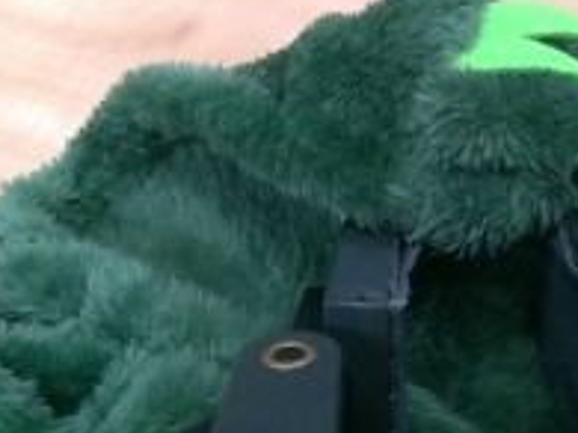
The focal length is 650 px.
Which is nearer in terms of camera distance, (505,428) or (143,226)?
(505,428)

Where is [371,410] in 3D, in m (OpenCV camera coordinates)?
(0.010, 0.022, 0.074)

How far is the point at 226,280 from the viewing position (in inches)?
3.96

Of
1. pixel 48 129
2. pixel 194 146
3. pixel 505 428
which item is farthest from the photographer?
pixel 48 129

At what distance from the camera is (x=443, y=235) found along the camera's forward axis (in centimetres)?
8.5

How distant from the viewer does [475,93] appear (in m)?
0.086

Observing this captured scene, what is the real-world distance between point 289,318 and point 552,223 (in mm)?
40

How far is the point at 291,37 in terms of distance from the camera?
149 mm

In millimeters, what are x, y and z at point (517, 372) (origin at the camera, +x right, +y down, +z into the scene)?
(32, 22, 86)

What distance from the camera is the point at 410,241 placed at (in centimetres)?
8.7

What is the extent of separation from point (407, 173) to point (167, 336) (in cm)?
4.2

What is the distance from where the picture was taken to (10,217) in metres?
0.112

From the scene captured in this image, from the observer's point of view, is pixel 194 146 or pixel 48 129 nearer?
pixel 194 146

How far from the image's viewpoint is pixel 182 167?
10.8 centimetres

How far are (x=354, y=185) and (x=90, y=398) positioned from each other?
4.8 centimetres

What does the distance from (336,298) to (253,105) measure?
1.50 inches

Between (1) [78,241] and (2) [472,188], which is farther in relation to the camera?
(1) [78,241]

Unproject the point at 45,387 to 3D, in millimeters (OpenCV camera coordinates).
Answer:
(-34, 24, 100)

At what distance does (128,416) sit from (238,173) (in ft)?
0.123

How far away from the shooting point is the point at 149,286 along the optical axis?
0.339 ft

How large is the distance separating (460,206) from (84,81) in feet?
0.344

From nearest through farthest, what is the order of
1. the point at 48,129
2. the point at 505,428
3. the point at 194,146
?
the point at 505,428 < the point at 194,146 < the point at 48,129

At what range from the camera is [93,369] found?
0.331 ft
